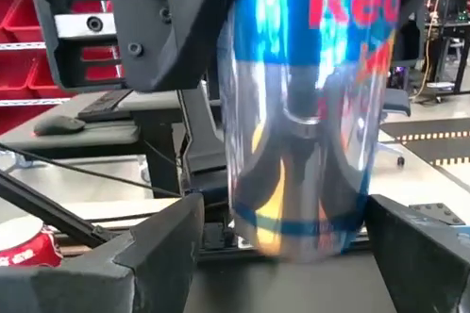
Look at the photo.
### If the blue can at pixel [305, 46] stays put and the soda can at pixel [18, 243] is nudged so they separate, which way is the soda can at pixel [18, 243] nudged, right or left, as the camera sees it?
left

### Do you agree or disagree: the gripper isn't to the right of the soda can at pixel [18, 243] in the wrist camera image.
disagree

### If the blue can at pixel [305, 46] and the soda can at pixel [18, 243] swapped places, would the blue can at pixel [305, 46] look smaller to the camera afterward?
yes

